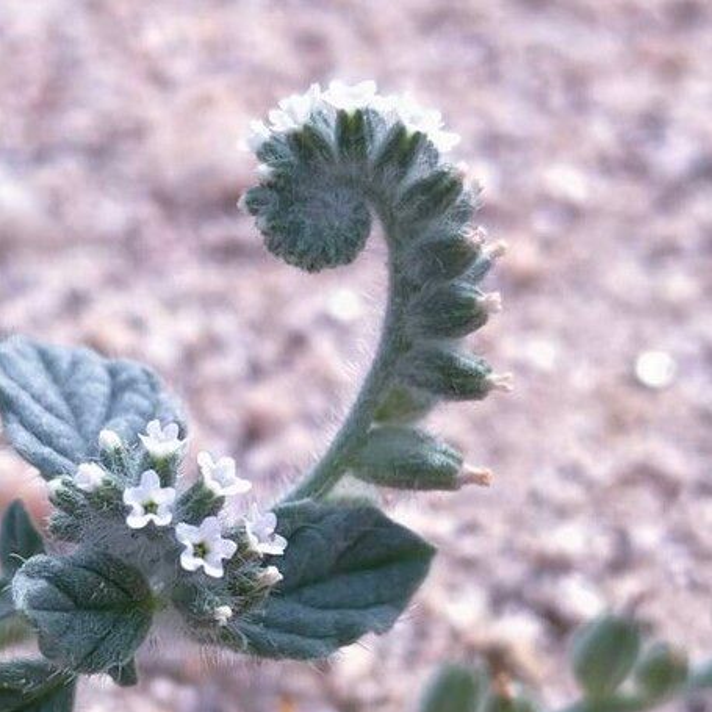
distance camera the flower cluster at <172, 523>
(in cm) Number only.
12.5
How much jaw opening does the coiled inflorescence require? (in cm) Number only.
1.1
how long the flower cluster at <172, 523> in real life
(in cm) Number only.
1.1
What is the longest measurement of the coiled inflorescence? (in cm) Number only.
2.0
